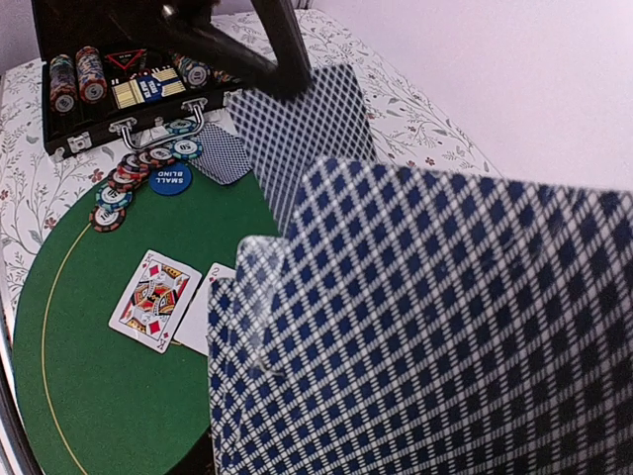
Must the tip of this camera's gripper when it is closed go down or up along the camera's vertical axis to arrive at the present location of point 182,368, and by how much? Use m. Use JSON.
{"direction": "down", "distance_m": 0.060}

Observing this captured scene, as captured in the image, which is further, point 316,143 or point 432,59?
point 432,59

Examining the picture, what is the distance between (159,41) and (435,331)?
136 mm

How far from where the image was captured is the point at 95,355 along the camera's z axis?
235 mm

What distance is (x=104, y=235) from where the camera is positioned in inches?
11.46

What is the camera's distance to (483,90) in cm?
49.2

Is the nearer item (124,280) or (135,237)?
(124,280)

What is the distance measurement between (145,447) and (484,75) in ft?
2.187

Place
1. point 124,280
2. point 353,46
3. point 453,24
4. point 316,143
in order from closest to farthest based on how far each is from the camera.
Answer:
point 316,143 → point 124,280 → point 453,24 → point 353,46

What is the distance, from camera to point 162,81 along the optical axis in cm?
38.6

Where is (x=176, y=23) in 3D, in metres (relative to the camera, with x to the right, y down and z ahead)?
(-0.056, -0.084, 0.107)

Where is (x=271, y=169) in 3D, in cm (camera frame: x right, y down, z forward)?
(-2.1, -3.0, 15.0)

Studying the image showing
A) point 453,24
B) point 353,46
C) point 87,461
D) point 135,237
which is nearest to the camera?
point 87,461

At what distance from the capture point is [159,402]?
0.768 feet

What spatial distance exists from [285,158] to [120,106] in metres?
0.334

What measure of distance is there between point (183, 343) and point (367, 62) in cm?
58.6

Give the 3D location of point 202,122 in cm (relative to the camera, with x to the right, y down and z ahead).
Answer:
(-14.6, -14.3, 39.0)

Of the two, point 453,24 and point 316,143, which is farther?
point 453,24

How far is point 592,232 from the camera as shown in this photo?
0.102 ft

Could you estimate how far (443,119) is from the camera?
561 millimetres

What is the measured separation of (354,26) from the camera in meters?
0.651

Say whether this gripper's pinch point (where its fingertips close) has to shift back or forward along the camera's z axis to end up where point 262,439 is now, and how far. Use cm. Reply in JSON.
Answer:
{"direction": "back", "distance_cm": 3.7}

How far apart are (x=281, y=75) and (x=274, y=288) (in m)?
0.101

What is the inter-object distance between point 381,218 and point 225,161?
354mm

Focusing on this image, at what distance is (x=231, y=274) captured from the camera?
1.016 ft

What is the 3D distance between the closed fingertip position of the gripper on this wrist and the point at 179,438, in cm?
20.7

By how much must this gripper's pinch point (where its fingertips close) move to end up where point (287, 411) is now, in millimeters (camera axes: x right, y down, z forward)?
(-7, -21, -39)
